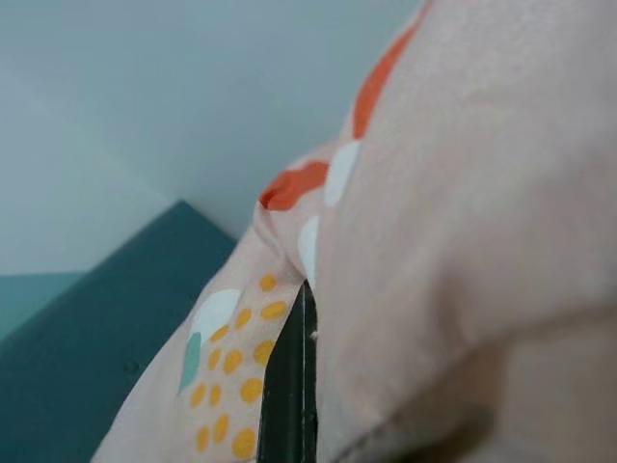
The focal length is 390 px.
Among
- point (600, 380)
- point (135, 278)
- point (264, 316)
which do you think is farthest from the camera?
point (135, 278)

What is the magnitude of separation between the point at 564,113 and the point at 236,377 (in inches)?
3.73

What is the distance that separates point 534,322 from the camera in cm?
6.3

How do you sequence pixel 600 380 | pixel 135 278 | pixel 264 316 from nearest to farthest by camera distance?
pixel 600 380 → pixel 264 316 → pixel 135 278

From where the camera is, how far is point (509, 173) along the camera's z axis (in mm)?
70

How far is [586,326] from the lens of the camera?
0.201 ft

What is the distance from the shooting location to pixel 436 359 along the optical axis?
0.06 metres

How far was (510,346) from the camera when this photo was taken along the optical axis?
0.210 ft

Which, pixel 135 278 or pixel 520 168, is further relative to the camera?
pixel 135 278

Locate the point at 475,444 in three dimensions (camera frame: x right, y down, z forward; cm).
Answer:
(2.8, 3.7, 6.6)

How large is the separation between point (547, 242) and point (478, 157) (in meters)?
0.02

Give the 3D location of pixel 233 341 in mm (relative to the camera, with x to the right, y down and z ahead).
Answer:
(-21, 32, 110)

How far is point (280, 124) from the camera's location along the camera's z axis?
0.85 metres

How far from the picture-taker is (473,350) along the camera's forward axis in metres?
0.06

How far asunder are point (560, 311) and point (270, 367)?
51mm

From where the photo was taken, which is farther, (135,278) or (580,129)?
(135,278)

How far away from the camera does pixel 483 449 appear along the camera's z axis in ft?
0.21

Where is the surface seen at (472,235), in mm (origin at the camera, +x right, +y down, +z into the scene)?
(28, 2, 67)

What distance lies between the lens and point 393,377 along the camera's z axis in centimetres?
6.5

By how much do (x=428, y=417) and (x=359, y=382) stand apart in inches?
0.49

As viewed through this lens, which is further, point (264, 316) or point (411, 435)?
point (264, 316)
